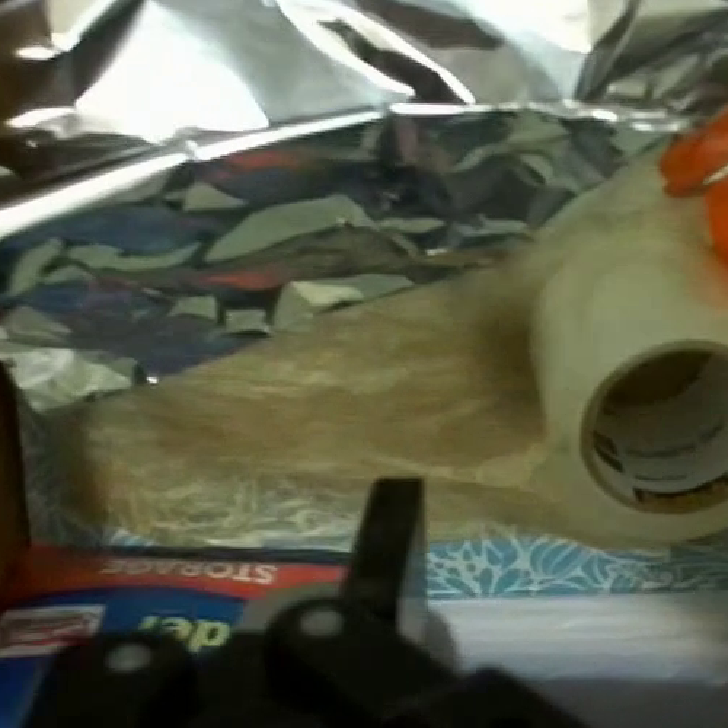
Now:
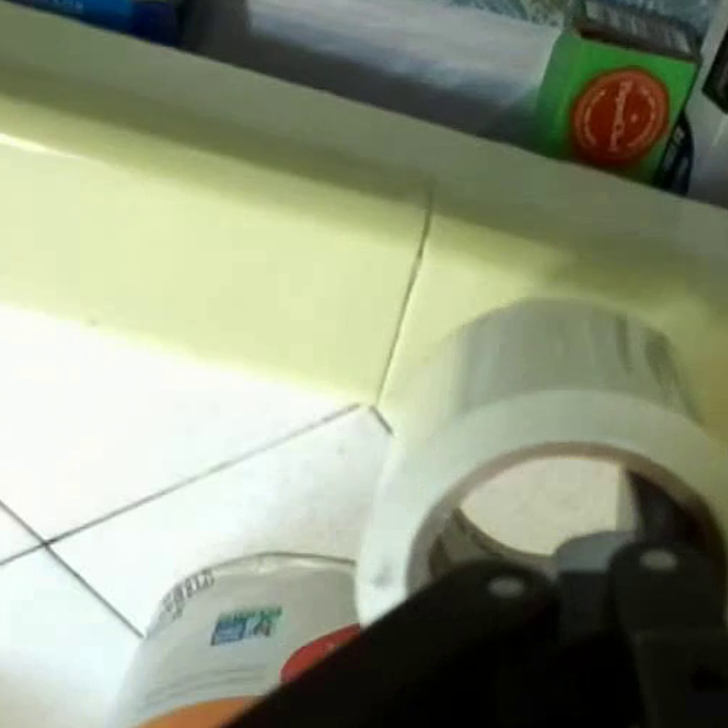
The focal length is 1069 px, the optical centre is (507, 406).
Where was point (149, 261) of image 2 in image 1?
out of view
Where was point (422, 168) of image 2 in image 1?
out of view
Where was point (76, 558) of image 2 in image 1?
out of view
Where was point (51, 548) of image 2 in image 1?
out of view
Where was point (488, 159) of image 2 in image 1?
out of view
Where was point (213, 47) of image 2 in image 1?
hidden
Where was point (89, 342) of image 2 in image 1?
out of view
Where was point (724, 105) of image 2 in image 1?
out of view
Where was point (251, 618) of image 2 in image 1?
out of view
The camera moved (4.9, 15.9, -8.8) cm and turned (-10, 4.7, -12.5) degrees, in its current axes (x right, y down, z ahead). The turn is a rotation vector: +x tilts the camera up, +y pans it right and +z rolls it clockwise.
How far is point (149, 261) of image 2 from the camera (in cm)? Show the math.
Match in image 1: out of view, so can't triangulate
Estimated depth ~ 24.0 cm
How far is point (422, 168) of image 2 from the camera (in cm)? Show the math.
Match in image 1: out of view, so can't triangulate
Estimated depth ~ 27.1 cm
